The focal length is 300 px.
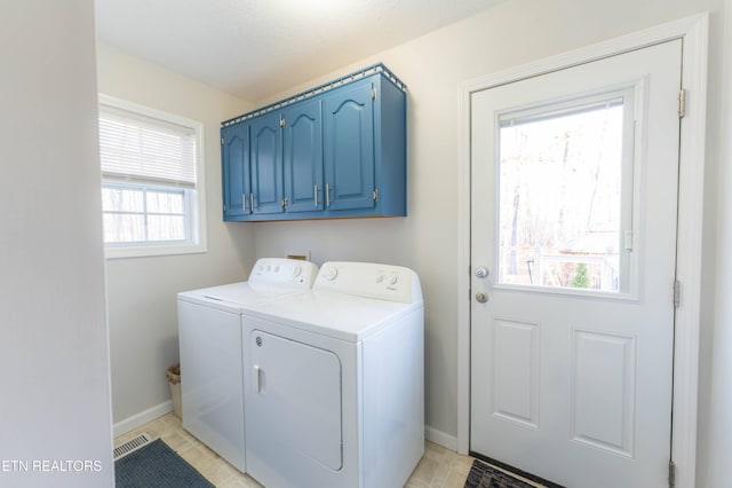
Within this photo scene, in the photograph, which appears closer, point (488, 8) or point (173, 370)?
point (488, 8)

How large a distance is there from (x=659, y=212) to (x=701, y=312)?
16.8 inches

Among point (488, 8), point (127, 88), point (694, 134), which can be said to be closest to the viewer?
point (694, 134)

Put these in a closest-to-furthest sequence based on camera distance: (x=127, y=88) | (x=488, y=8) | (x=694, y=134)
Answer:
(x=694, y=134) → (x=488, y=8) → (x=127, y=88)

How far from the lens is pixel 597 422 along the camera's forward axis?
141 cm

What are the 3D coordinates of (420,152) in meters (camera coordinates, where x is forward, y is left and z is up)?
(1.83, -0.33, 0.56)

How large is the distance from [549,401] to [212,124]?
2942 mm

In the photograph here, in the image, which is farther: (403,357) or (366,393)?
(403,357)

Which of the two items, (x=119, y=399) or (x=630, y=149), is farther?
(x=119, y=399)

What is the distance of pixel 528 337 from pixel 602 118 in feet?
3.62

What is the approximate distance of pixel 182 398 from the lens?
196cm

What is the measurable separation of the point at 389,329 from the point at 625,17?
67.3 inches

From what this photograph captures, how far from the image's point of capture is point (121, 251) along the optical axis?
1.95 m

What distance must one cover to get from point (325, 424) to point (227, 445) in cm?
82

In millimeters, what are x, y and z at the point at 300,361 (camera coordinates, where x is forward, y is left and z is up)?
(1314, 290, -518)

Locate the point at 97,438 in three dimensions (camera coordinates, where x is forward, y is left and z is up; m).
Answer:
(0.57, 0.51, -0.37)

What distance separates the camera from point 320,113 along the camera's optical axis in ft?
6.03

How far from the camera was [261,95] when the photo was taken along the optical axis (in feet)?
8.38

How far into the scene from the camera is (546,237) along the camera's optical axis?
59.7 inches

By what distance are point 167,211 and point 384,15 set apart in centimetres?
198

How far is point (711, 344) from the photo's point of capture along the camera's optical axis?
119cm

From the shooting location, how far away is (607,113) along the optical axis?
135 cm

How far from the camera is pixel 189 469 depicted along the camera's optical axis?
1.65 metres
